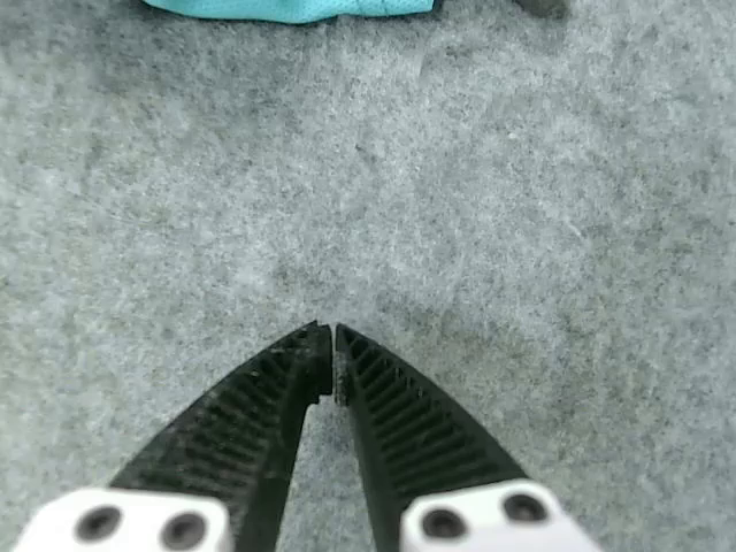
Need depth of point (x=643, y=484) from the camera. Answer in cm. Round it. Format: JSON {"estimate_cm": 15}
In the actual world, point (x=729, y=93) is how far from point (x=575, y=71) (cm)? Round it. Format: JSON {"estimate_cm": 5}
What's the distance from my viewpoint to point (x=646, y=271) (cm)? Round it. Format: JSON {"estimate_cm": 16}
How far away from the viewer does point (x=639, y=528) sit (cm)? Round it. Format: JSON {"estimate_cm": 15}
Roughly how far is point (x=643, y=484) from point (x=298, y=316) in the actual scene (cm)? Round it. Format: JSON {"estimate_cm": 11}
